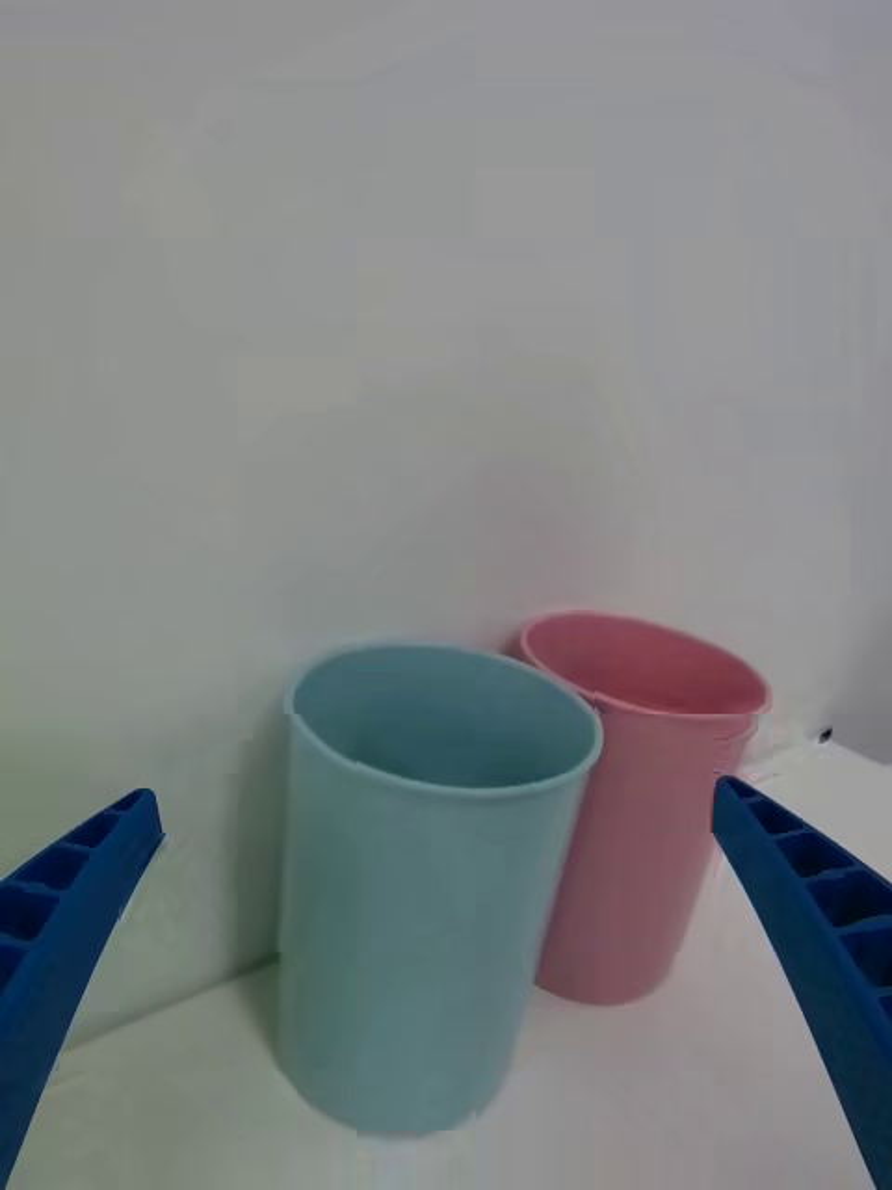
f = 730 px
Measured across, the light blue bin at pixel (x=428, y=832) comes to 13.8 cm.
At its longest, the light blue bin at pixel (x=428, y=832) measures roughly 26.4 cm.
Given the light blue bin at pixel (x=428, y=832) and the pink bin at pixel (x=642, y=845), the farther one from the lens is the pink bin.
